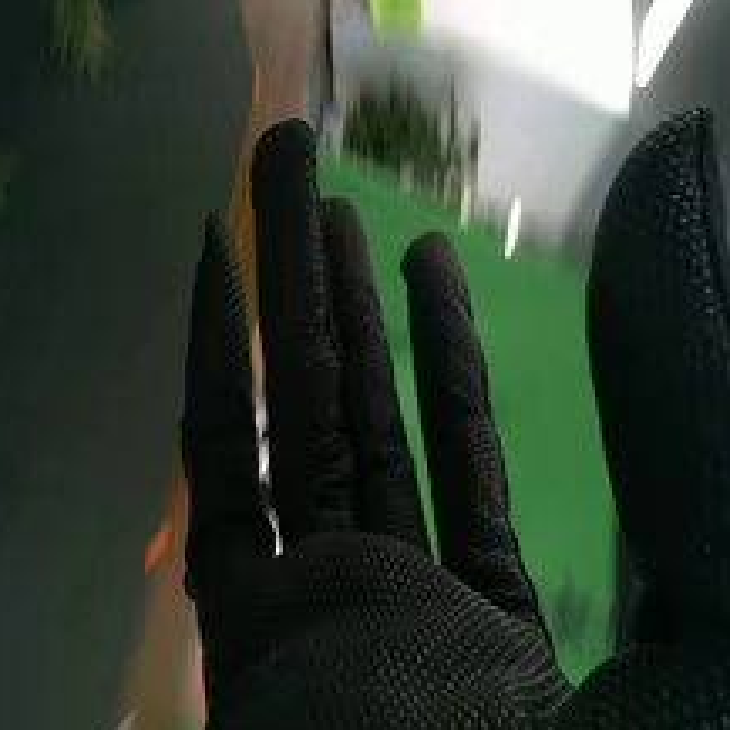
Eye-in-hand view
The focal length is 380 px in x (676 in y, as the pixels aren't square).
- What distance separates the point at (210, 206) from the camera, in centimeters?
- 35.9 cm
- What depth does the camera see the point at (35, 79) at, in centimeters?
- 18.3 cm
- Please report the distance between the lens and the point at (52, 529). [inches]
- 8.7 in
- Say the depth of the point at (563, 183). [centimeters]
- 222.8 cm
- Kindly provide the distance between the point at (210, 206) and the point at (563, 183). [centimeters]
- 234.2 cm
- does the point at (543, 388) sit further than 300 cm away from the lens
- No
